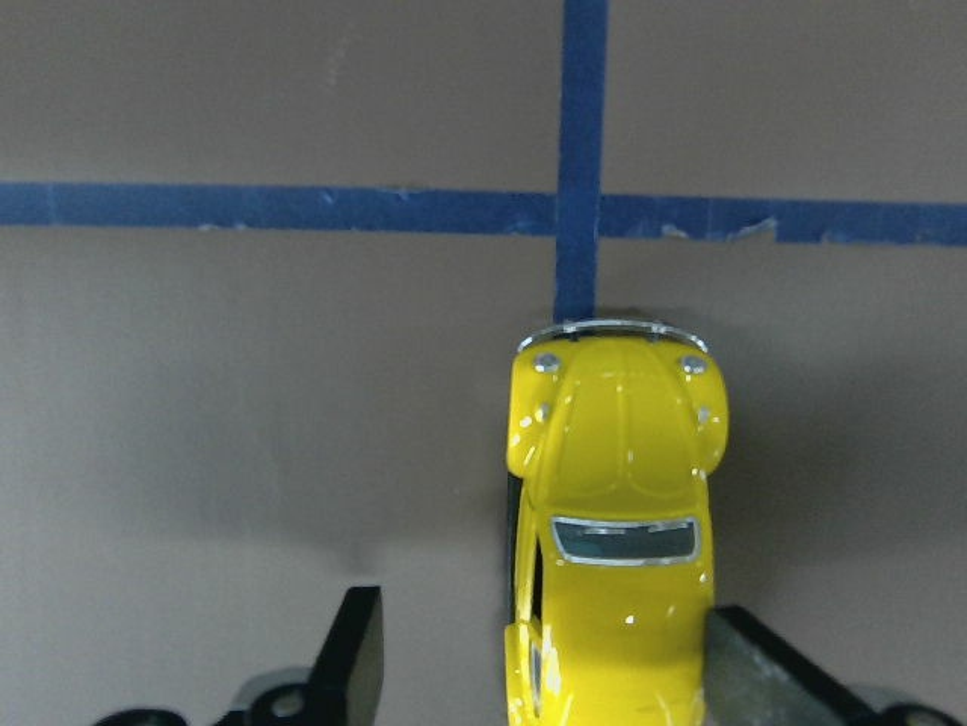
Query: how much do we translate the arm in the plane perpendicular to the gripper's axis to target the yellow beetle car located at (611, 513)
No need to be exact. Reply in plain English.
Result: Adjust 1 inch right and 1 inch up.
